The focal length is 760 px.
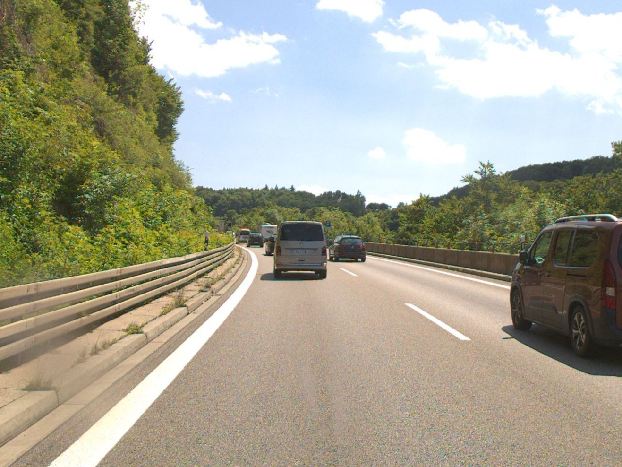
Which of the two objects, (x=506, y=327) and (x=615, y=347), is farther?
(x=506, y=327)

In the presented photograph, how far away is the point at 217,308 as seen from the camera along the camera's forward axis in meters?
15.8

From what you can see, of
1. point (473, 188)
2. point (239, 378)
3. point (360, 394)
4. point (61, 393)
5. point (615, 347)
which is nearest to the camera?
point (61, 393)

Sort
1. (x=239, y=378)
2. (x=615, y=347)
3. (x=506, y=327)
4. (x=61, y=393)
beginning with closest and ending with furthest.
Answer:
(x=61, y=393)
(x=239, y=378)
(x=615, y=347)
(x=506, y=327)

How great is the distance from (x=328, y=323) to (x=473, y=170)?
50.3 metres

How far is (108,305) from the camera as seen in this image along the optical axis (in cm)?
1173

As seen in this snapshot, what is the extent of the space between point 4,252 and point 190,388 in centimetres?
527

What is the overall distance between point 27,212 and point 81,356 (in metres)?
5.50

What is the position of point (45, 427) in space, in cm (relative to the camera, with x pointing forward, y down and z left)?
(608, 146, 209)

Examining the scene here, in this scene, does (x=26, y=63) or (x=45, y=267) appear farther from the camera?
(x=26, y=63)

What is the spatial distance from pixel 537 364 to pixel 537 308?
3.02m

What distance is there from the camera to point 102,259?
13423 millimetres

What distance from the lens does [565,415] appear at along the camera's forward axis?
21.5 feet

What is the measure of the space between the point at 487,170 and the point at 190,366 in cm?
5526

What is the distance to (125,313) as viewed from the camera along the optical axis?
12903 mm

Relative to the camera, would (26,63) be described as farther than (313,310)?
Yes

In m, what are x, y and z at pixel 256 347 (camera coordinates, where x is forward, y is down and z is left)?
(10.41, 1.47, 0.74)

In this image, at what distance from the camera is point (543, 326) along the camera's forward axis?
12.1m

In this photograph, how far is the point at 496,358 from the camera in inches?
378

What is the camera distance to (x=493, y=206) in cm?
6059

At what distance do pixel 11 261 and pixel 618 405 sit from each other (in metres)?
8.24

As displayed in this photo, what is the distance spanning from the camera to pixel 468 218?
2138 inches

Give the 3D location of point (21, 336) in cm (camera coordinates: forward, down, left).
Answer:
(794, 101, 298)
